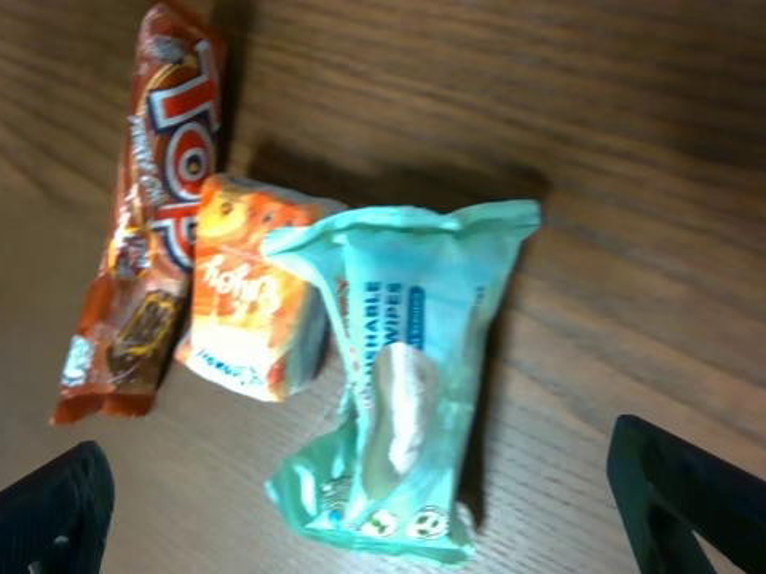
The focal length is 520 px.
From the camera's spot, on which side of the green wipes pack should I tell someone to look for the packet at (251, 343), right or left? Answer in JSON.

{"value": "left"}

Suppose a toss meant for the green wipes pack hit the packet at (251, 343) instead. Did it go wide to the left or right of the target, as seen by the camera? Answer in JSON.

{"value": "left"}

